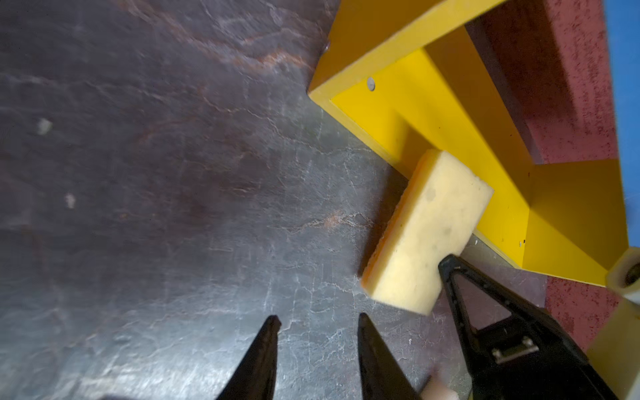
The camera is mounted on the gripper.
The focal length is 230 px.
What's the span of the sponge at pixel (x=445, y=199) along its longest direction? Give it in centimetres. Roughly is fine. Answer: 12 centimetres
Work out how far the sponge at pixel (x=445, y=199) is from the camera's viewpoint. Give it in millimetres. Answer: 173 millimetres
